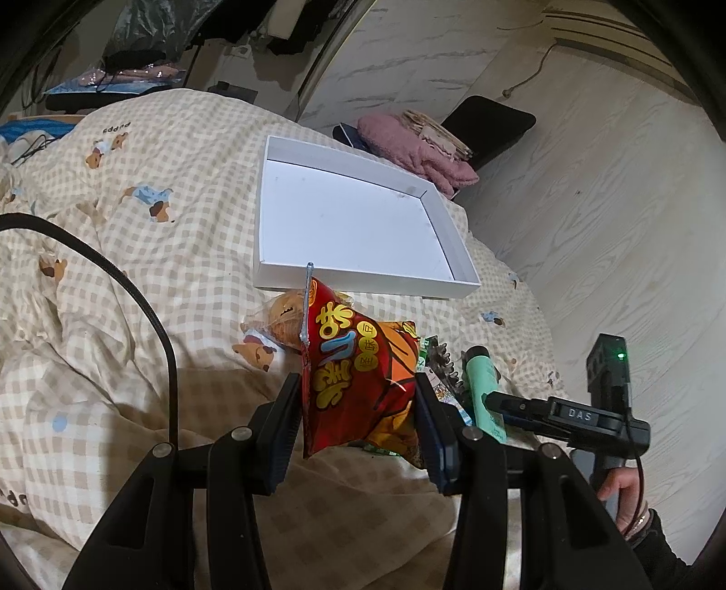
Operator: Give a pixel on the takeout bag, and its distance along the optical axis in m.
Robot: I can't spot any takeout bag.
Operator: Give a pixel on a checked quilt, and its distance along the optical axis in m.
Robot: x=136, y=227, 0.199 m
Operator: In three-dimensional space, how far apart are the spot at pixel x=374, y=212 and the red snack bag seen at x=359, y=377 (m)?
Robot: about 0.304 m
